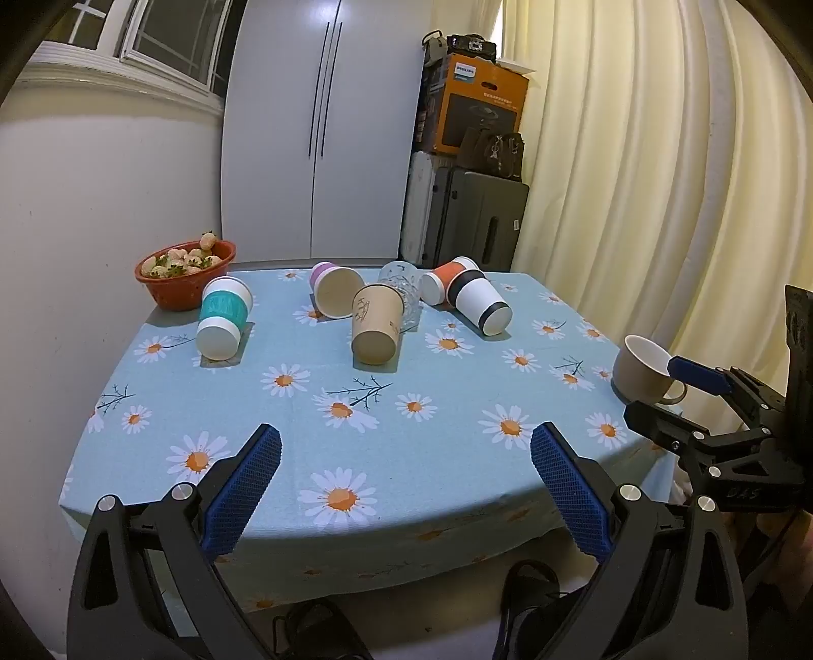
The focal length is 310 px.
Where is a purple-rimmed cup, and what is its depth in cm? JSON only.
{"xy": [334, 290], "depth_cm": 42.7}
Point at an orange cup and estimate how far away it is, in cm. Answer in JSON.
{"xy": [445, 281], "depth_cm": 49.2}
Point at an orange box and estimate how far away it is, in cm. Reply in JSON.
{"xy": [480, 109], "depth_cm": 116.4}
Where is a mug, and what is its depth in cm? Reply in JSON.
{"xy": [645, 373], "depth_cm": 32.2}
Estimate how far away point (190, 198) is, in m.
0.988
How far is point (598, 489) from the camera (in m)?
0.069
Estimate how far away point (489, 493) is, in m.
0.240
